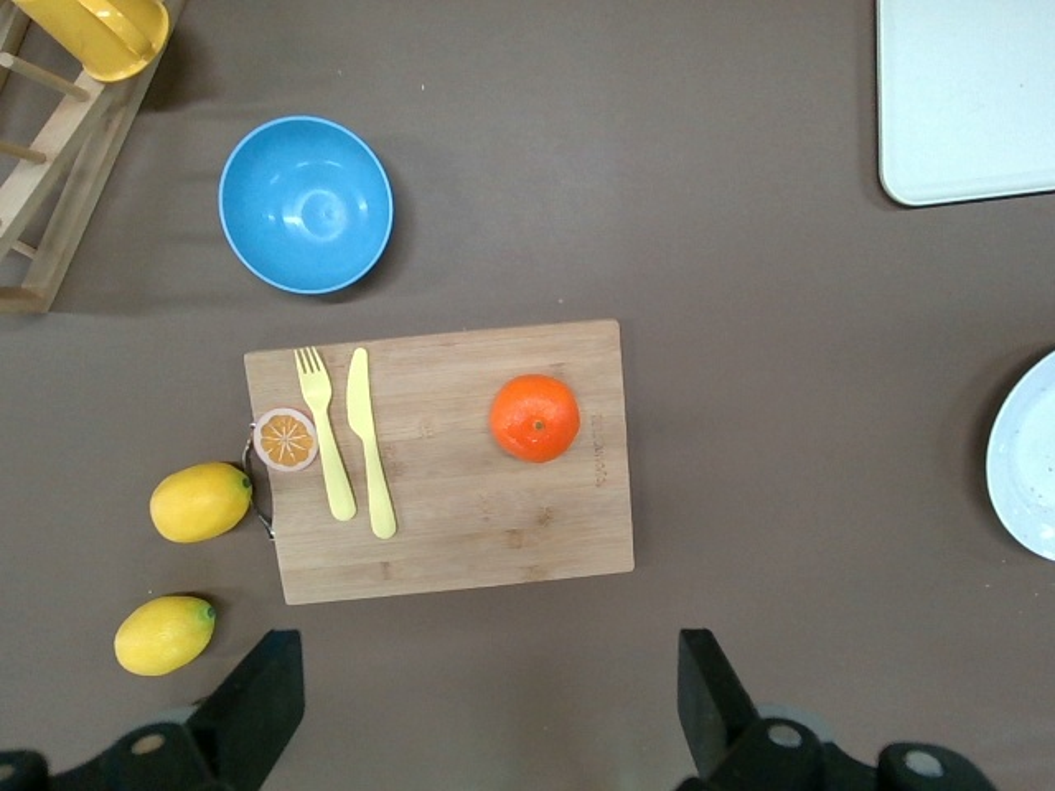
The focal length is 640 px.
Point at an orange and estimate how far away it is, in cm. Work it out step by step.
Location: (536, 407)
Opposite edges: (490, 418), (579, 418)
Span in pixels = 579 - 490 = 89 px
True span ~ 7.3 cm
Distance = focal length * true span / span in pixels = 640 * 7.3 / 89 = 52.5 cm
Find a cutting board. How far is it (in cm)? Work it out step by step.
Location: (485, 518)
Opposite edges: (269, 477), (626, 447)
Span in pixels = sqrt((626 - 269)**2 + (477 - 447)**2) = 358 px
True span ~ 32.3 cm
Distance = focal length * true span / span in pixels = 640 * 32.3 / 358 = 57.7 cm
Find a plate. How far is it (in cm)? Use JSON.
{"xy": [1019, 460], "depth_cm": 61.1}
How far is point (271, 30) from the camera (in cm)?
52.5
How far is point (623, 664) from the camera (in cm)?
63.3
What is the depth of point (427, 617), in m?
0.615
